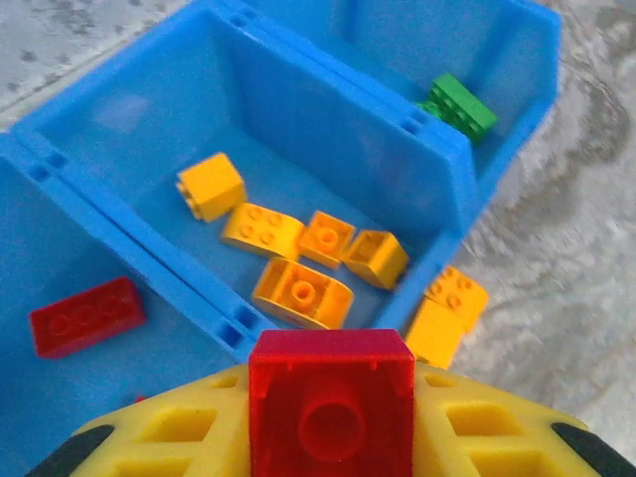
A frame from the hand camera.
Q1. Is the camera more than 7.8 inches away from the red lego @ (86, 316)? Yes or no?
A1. yes

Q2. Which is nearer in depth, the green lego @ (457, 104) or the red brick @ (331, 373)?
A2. the red brick

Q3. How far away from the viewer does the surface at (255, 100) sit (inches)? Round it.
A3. 12 inches

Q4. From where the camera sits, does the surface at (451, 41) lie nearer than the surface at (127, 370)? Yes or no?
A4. no

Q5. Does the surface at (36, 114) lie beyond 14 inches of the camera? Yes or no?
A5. no

